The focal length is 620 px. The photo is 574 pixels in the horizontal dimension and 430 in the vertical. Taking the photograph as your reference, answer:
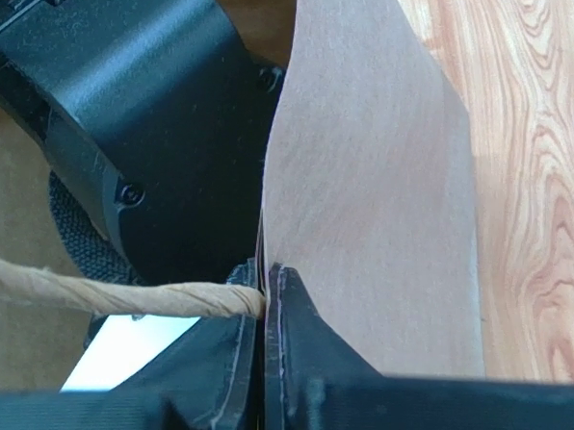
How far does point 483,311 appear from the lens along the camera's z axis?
0.429 m

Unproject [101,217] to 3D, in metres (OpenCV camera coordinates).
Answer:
(-0.045, 0.001, 0.147)

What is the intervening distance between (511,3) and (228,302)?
1.543 ft

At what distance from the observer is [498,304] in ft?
1.416

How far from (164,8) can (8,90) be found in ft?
0.143

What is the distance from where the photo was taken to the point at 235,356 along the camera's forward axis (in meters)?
0.091

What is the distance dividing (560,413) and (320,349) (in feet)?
0.202

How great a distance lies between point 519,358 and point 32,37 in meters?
0.381

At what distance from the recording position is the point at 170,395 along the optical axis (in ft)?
0.249

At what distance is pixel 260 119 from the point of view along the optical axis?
147 millimetres

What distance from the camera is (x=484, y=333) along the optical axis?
0.425 m

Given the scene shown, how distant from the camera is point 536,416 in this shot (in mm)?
34

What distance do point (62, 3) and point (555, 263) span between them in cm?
39.2

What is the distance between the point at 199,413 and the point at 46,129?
0.345 ft

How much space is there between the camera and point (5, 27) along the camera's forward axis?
139mm

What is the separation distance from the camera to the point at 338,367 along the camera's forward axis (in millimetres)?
86

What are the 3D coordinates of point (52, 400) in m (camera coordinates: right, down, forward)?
(-0.013, 0.010, 0.034)

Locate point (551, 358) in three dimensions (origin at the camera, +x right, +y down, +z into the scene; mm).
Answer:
(176, 95, 420)
